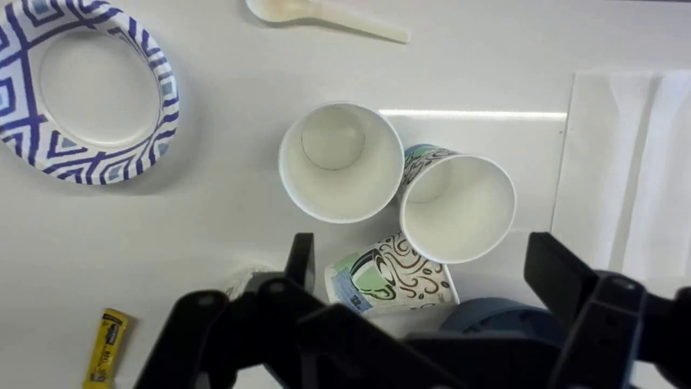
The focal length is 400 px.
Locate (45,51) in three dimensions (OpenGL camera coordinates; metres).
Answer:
(-0.254, 0.123, -0.333)

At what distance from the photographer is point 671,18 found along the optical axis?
372mm

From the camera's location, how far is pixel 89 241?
0.396 m

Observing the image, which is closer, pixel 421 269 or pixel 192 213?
pixel 421 269

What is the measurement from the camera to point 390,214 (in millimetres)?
415

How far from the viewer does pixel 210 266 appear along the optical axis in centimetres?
41.7

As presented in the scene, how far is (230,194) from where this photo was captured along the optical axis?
39.3 centimetres

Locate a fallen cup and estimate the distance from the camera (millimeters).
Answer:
(388, 275), 366 millimeters

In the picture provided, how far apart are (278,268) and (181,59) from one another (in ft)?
0.735

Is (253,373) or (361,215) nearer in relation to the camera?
(361,215)

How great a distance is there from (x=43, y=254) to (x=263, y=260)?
8.48 inches

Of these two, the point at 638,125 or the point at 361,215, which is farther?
the point at 638,125

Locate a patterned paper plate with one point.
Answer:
(167, 97)

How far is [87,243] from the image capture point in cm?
39.6

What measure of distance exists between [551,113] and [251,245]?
0.331m

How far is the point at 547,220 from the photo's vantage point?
433mm

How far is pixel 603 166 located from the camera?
417mm

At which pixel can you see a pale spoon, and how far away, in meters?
(334,17), 0.346 meters

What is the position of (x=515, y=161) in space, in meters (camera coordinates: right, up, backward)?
(0.171, 0.037, -0.407)

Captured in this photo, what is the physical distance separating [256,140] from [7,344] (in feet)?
1.161
